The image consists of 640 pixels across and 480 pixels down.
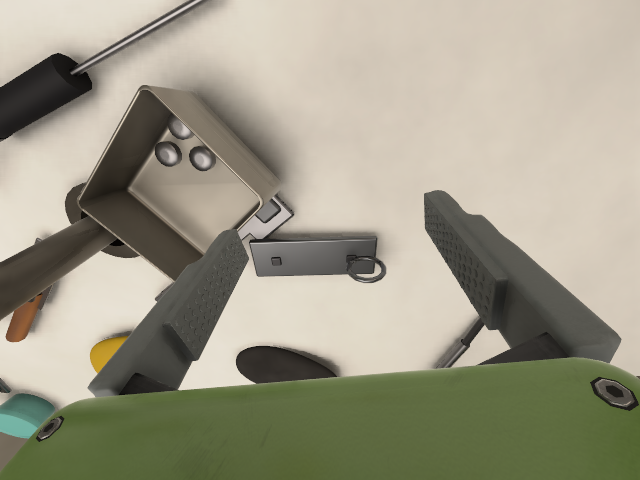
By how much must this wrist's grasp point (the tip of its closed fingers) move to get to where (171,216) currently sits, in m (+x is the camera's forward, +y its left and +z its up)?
(0.147, 0.174, 0.021)

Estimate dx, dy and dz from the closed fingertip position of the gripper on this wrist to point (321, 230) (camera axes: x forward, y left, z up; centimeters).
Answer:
(15.7, 0.3, 0.5)

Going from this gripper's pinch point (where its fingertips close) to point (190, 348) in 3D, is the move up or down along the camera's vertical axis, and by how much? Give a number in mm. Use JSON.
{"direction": "down", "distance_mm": 47}

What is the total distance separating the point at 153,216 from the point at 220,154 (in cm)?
14.7

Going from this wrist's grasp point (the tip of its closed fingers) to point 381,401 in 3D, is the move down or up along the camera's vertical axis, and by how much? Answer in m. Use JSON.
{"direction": "down", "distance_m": 0.032}

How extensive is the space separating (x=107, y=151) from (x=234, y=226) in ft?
0.408

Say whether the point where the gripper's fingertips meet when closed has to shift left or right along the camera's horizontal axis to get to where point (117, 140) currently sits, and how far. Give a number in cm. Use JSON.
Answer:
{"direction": "left", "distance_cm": 16.8}

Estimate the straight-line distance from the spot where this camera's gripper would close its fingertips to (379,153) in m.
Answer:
0.146

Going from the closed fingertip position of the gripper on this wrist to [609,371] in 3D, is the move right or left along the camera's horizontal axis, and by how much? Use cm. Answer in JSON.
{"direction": "right", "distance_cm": 3.7}

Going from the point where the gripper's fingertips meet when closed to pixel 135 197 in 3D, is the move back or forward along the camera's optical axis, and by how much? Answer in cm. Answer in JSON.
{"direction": "forward", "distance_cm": 14.0}

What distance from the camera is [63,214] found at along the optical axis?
0.311 m

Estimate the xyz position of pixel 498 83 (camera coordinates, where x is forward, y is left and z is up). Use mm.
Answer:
(221, -153, 134)

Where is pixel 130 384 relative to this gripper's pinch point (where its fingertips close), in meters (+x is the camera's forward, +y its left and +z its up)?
(-0.072, 0.059, -0.048)

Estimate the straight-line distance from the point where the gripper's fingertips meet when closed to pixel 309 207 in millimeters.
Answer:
147

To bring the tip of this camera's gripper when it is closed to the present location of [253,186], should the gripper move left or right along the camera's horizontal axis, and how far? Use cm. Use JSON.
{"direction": "left", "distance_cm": 5.9}

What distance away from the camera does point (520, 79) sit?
0.218m

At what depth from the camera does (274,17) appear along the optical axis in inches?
8.11

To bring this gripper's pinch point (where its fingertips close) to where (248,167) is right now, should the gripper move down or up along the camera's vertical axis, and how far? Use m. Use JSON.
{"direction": "up", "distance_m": 0.057}

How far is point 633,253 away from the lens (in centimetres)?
29.7

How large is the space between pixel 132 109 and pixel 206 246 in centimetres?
15.5
